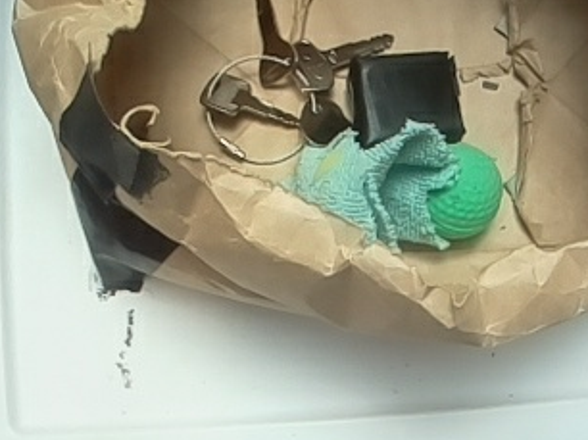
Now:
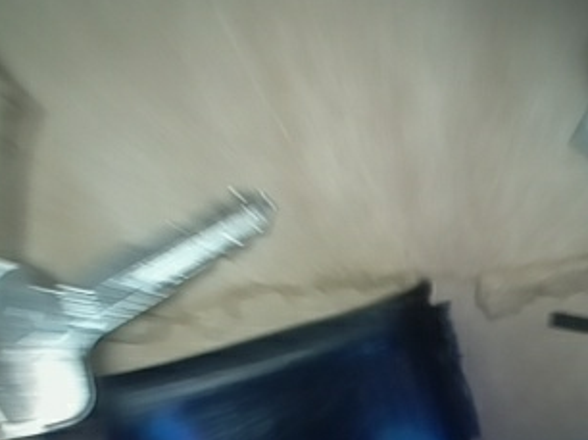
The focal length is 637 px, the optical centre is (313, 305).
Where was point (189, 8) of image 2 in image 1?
out of view
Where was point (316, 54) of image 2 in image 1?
out of view
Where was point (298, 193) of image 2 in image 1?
[403, 34]
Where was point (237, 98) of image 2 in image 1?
[386, 4]
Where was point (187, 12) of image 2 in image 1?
out of view
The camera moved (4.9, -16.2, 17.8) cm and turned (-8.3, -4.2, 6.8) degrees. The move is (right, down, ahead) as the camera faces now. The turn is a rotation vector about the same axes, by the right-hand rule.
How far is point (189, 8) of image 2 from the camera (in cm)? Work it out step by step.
Same point in image 1: out of view, so can't triangulate
Depth by eye: about 10.2 cm
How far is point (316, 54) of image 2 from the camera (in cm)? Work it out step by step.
Same point in image 1: out of view, so can't triangulate
Depth by eye: about 10.1 cm
